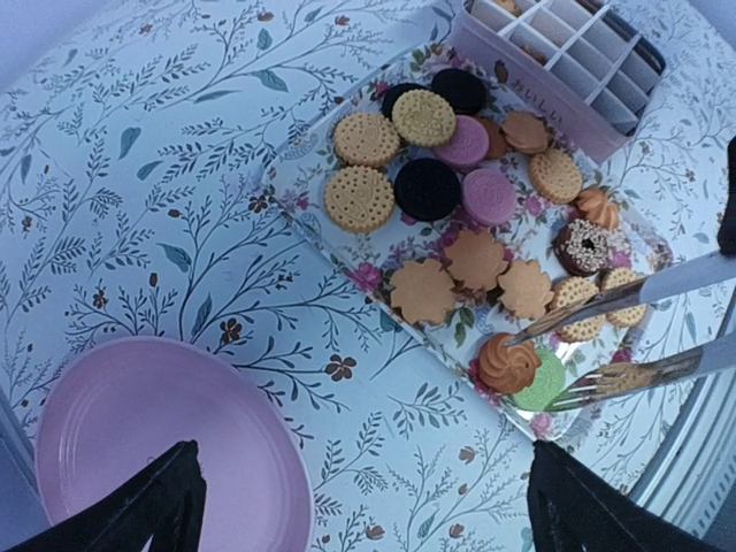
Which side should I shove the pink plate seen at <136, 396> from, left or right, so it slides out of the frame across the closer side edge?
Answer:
right
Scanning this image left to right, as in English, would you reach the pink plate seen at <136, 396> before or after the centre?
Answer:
before
